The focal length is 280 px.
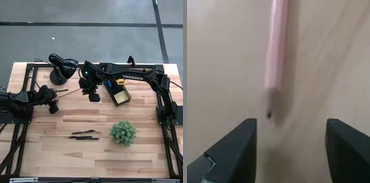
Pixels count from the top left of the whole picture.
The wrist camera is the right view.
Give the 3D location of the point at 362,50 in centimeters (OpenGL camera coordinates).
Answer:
(3.5, 1.7, -11.8)

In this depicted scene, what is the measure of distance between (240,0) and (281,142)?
69mm

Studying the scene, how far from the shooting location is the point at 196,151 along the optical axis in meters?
0.112

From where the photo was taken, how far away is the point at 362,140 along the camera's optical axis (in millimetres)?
85

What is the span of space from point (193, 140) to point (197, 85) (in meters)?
0.023

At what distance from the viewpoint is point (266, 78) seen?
0.117 m

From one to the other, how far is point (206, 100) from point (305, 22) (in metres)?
0.055

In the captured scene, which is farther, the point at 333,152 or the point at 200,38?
the point at 200,38

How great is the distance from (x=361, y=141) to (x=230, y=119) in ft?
0.175

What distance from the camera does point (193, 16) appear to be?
13.1cm

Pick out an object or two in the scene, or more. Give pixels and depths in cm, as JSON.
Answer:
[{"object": "pencil", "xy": [279, 21], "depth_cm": 12.4}]

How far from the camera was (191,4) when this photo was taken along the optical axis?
0.133 metres

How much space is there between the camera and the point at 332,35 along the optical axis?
12.1 centimetres

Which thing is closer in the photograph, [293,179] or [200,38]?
[293,179]

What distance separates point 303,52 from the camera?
12.0cm

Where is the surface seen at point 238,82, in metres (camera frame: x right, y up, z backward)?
(-0.017, 0.004, -0.118)

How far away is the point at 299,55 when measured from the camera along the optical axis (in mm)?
120
